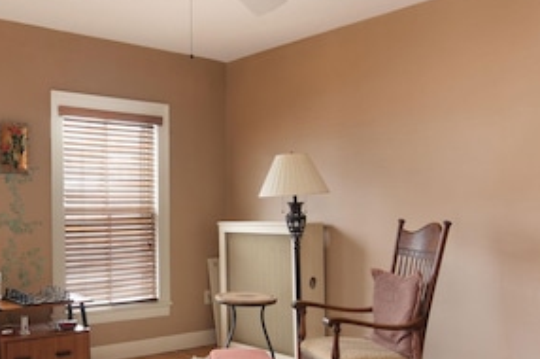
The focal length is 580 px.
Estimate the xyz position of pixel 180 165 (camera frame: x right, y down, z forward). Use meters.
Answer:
(-0.83, -0.13, 5.25)

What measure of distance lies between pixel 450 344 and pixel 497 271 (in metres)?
0.59

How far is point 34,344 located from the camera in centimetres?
362

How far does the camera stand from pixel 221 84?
5674 millimetres

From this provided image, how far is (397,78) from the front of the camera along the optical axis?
4.52m

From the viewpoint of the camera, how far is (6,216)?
400cm

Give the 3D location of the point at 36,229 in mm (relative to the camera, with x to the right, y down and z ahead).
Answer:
(-1786, 370, 4174)

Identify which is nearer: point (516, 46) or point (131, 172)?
point (516, 46)

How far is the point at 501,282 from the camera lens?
13.0 feet

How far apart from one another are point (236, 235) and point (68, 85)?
187 centimetres

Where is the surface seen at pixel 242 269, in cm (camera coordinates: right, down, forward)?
(-25, 77, 495)

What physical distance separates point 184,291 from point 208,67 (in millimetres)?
2112

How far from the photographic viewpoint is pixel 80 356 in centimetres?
385

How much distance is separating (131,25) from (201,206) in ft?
5.74

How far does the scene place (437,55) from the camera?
4.35 meters

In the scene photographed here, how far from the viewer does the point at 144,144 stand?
5.05 meters

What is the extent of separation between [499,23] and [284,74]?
66.4 inches

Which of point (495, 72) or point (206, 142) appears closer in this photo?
point (495, 72)

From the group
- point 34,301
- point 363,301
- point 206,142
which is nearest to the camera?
point 34,301

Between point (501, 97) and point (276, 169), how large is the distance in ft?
4.64

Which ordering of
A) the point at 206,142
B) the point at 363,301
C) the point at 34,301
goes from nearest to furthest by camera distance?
the point at 34,301
the point at 363,301
the point at 206,142

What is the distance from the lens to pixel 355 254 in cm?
464

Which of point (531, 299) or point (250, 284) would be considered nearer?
point (531, 299)
